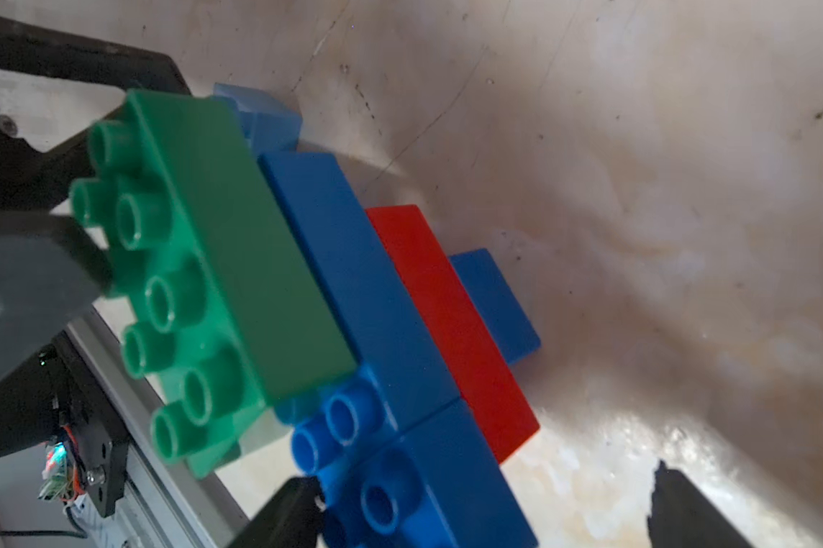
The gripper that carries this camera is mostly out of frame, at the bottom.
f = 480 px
1. Which direction and how far sideways to align the fingertips with the green brick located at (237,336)?
left by 4.2 cm
